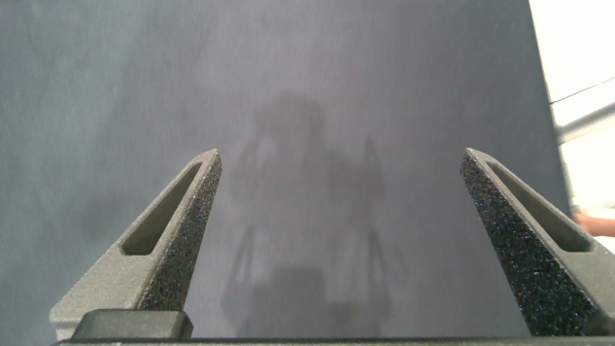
what depth is the spot at pixel (286, 320) at
Answer in a sentence.
The spot at pixel (286, 320) sits 24 centimeters from the camera.
Tell me the distance from the viewpoint to the spot at pixel (518, 250). Answer in a sentence.
The spot at pixel (518, 250) is at a depth of 9 centimeters.
Length of the straight line joining the spot at pixel (217, 177) and the spot at pixel (55, 140)? Answer in a sentence.
Between the spot at pixel (217, 177) and the spot at pixel (55, 140), the distance is 22 centimeters.
Does the camera see the spot at pixel (217, 177) from a shorter distance than the spot at pixel (382, 254)? True or false?
true
Say the depth of the spot at pixel (425, 238). Answer in a sentence.
Along the camera's viewing axis, the spot at pixel (425, 238) is 27 centimeters out.
Compute the depth of the spot at pixel (247, 271) in camera coordinates. Answer in a sentence.
As far as I can tell, the spot at pixel (247, 271) is 25 centimeters from the camera.
Depth to the spot at pixel (55, 140), please. Answer in a sentence.
The spot at pixel (55, 140) lies at roughly 26 centimeters from the camera.
